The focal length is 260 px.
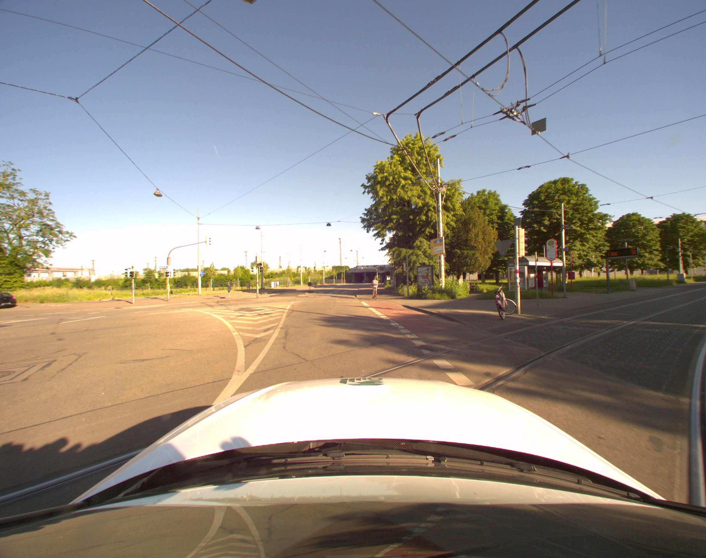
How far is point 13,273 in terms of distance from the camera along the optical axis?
3139cm

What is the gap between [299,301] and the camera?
65.0 feet

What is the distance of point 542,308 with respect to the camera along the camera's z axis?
11484 millimetres

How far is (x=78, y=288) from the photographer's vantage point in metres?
32.2

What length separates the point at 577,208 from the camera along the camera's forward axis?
31749 mm

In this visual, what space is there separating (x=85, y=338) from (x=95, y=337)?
0.23 metres

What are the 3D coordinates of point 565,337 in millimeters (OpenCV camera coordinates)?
(5175, 1489, 6592)

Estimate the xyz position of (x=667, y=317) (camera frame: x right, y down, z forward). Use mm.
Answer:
(10782, 1368, 9198)

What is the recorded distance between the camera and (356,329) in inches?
313

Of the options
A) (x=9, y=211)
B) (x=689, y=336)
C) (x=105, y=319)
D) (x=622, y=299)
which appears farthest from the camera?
(x=9, y=211)

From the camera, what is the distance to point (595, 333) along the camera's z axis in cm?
705

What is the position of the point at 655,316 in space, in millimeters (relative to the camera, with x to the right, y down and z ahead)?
(10654, 1382, 9453)

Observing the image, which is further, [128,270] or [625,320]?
[128,270]

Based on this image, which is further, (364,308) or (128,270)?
(128,270)

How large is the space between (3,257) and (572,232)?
65272mm

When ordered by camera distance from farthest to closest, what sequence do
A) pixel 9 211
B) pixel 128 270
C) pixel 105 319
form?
pixel 9 211 > pixel 128 270 > pixel 105 319

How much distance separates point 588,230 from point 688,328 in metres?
32.2

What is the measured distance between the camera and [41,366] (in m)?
4.92

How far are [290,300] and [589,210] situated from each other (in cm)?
3350

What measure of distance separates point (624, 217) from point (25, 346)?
8470 cm

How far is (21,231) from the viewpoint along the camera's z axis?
31.0 m

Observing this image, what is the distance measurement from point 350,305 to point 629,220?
70.8 metres

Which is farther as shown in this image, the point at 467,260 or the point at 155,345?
the point at 467,260
